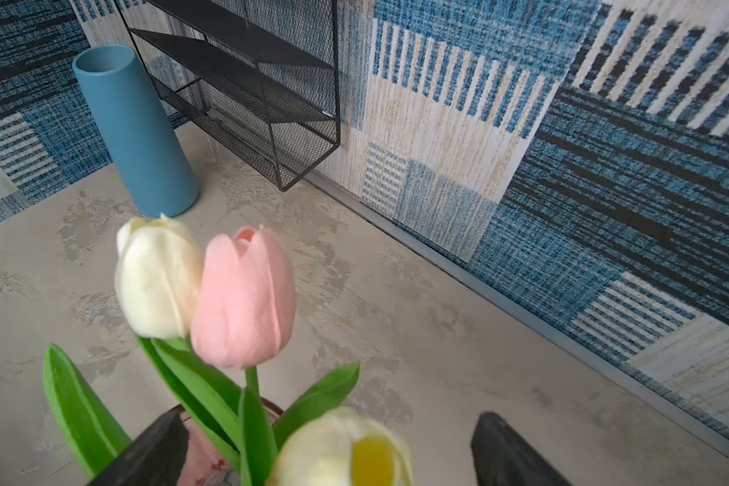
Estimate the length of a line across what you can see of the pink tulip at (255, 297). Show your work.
Physical size ~ 3.1 cm
Endpoints: (198, 297), (294, 297)
Apparent size = 294 - 198 = 96 px
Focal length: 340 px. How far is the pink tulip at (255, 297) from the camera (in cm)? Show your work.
Distance from the camera = focal length * physical size / apparent size = 340 * 3.1 / 96 = 11.0 cm
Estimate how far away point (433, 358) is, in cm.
41.1
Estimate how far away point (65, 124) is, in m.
0.605
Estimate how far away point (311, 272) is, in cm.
48.4
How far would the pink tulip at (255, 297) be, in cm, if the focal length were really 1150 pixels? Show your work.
Distance from the camera = focal length * physical size / apparent size = 1150 * 3.1 / 96 = 37.1 cm
